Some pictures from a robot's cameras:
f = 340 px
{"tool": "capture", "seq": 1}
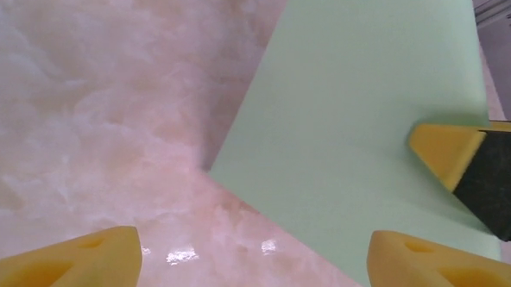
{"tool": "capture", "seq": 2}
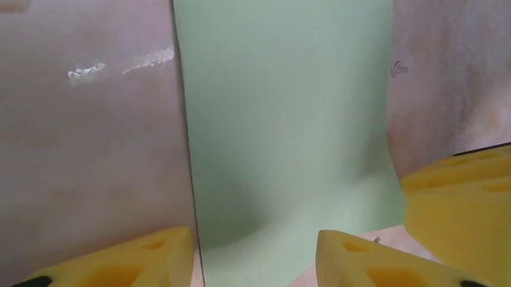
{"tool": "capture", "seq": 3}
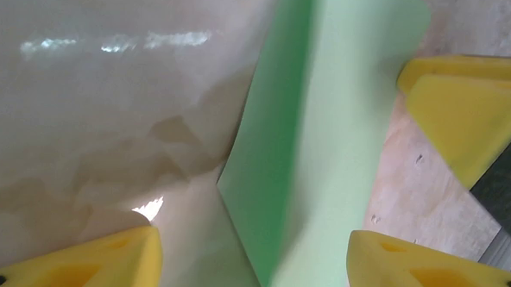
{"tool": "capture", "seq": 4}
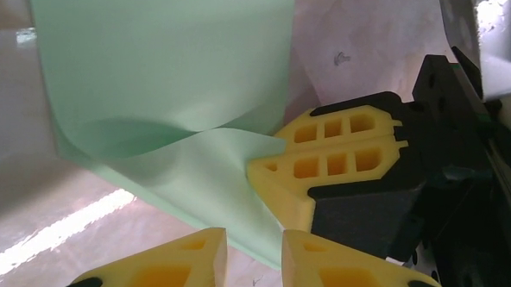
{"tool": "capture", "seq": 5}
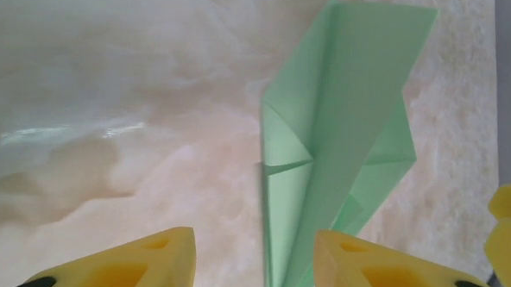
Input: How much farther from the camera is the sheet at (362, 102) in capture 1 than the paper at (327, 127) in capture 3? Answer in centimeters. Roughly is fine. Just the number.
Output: 6
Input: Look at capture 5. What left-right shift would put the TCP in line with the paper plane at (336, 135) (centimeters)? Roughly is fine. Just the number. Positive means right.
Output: 5
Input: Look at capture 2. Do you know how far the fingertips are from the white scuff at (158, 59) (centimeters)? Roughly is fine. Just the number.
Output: 6
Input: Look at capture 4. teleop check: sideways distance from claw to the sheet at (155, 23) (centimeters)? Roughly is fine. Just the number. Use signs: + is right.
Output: -3
